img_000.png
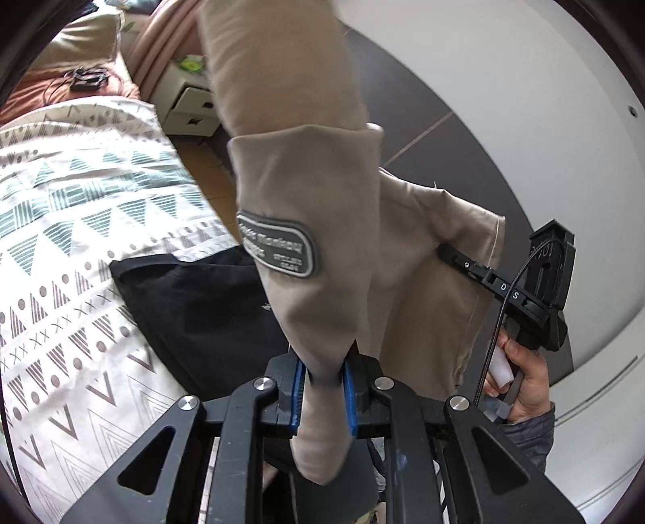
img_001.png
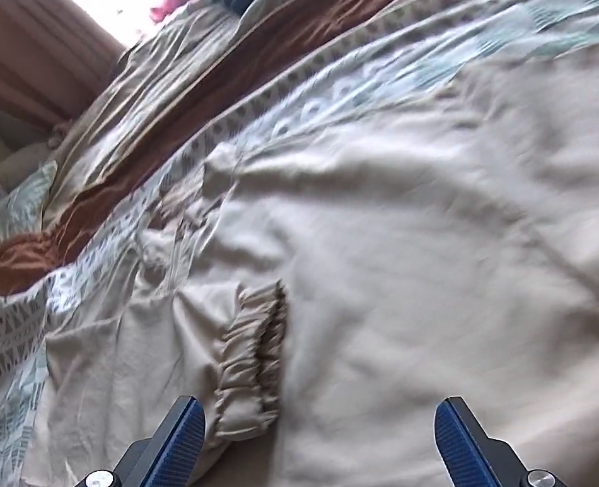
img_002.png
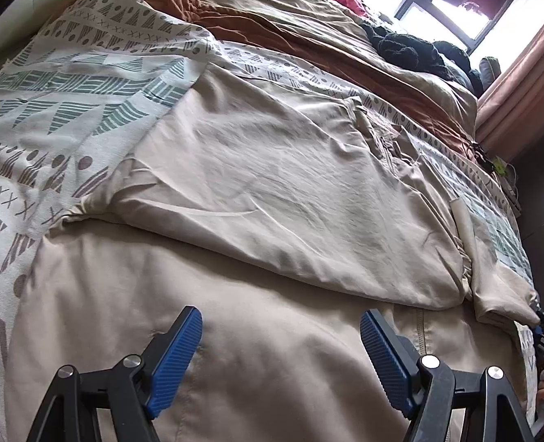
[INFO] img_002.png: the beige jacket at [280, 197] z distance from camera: 237mm.
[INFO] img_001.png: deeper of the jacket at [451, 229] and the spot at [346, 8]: The spot at [346, 8].
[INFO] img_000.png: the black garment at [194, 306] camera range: 288mm.
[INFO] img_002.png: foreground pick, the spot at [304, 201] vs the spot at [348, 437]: The spot at [348, 437].
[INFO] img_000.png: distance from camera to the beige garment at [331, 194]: 65mm.
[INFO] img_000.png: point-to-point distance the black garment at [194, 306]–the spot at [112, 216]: 234mm.
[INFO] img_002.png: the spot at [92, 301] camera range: 118mm.
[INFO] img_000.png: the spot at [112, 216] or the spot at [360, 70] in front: The spot at [112, 216].
